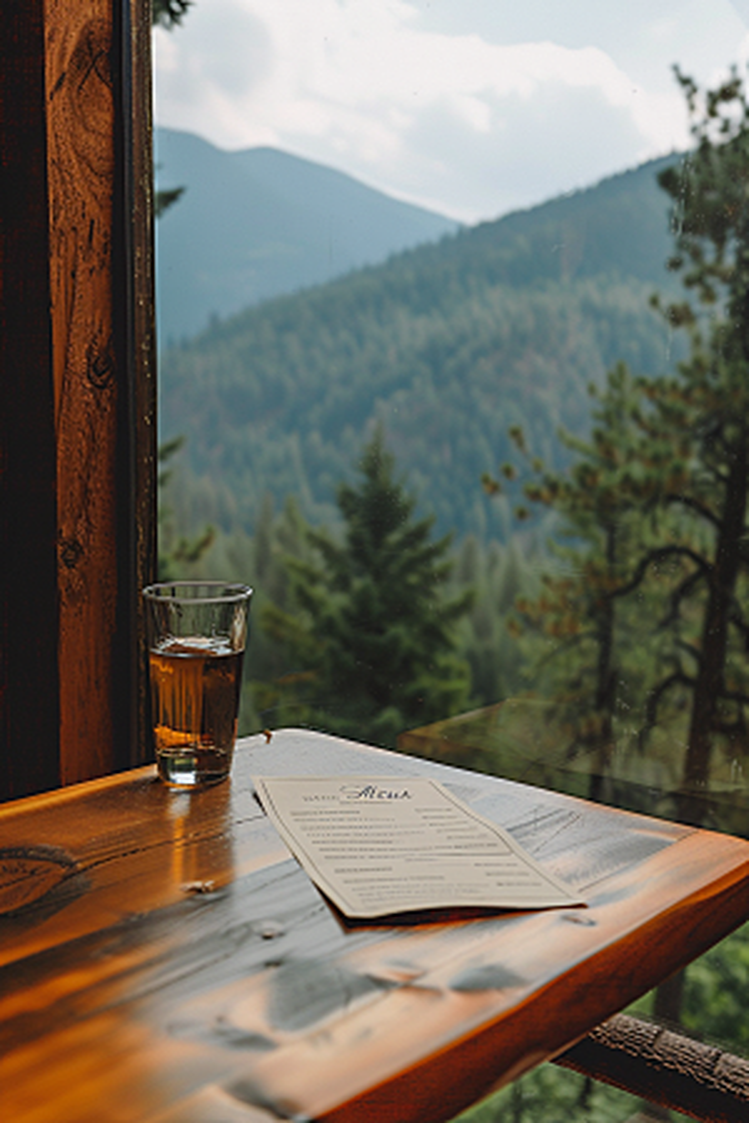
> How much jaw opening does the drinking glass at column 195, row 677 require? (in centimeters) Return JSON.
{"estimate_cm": 5.5}
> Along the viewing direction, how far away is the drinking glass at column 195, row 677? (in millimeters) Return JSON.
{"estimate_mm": 927}
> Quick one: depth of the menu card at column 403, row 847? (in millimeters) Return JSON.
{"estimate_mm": 847}
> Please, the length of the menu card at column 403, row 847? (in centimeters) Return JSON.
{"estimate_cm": 18.3}
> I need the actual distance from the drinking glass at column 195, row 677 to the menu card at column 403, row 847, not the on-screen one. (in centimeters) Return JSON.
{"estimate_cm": 17.0}
